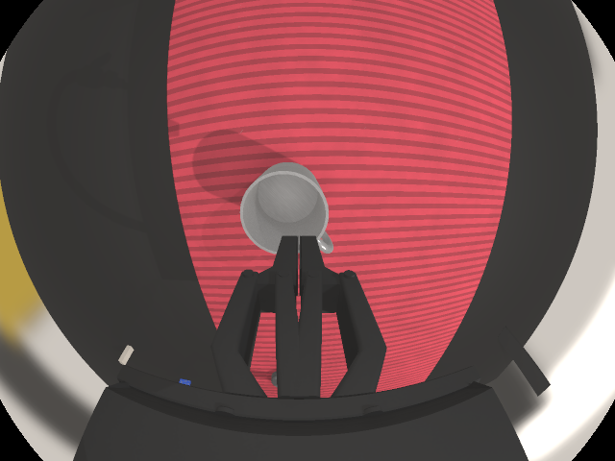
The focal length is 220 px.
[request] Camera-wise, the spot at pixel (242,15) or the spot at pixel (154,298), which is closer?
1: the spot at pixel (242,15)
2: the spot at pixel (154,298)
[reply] 1
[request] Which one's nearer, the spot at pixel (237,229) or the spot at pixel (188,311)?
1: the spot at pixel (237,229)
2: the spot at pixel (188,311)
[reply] 1
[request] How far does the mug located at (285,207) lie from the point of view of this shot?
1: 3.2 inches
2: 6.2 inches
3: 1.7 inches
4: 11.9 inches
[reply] 4
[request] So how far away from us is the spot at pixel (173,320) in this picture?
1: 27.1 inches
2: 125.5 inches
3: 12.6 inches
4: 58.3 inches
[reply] 4
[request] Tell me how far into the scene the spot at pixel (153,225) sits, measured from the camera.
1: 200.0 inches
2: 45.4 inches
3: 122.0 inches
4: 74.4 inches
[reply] 2
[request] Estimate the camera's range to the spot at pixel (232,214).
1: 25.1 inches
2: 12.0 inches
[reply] 2
